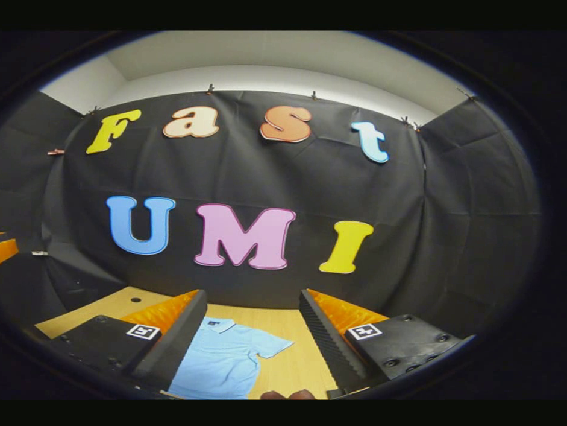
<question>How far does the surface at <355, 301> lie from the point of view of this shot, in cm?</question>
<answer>About 85.7 cm.</answer>
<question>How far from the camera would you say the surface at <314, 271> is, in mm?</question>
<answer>I'd say 821 mm.</answer>
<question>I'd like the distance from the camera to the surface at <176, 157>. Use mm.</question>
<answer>689 mm, roughly.</answer>
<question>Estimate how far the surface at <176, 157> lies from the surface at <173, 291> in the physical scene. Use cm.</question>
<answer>I get 69.4 cm.</answer>
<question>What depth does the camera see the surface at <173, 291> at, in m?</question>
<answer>0.724 m, roughly.</answer>
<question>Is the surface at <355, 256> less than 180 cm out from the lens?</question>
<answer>Yes.</answer>
